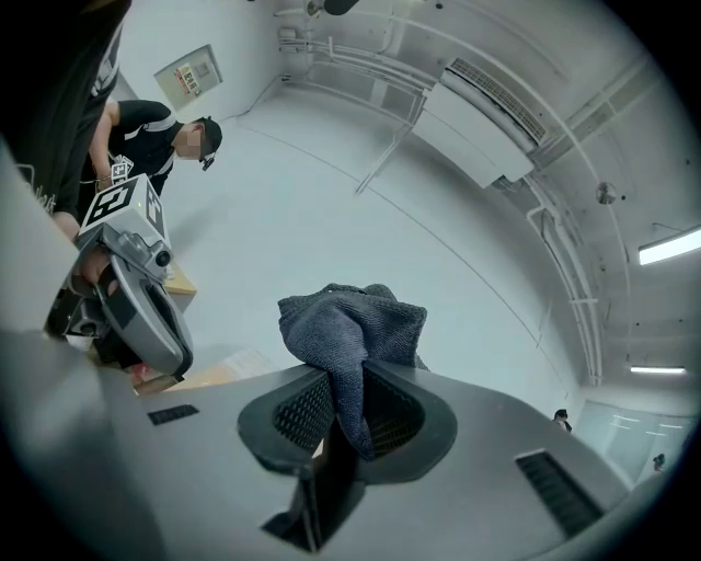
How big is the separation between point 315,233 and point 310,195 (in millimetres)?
329

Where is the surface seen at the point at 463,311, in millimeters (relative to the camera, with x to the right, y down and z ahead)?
(933, 272, 1164)

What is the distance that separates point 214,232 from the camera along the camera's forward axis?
3.370 ft

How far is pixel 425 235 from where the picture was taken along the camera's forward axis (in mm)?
1227

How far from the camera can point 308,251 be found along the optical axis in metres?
1.092

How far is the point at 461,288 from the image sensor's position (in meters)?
1.192

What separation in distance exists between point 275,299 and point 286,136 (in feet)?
5.003

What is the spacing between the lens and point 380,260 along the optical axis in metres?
1.143

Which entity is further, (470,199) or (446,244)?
(470,199)

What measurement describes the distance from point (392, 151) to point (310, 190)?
3.074 ft

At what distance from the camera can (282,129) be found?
49.32 inches

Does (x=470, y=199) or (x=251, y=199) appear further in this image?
(x=470, y=199)

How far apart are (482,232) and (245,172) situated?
7.369 ft

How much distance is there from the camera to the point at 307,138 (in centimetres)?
126.0

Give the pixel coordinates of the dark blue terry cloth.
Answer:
(353, 321)

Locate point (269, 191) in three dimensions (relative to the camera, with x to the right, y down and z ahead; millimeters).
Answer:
(-612, -680, 1134)

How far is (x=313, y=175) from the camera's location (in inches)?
47.26

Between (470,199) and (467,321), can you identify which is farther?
(470,199)
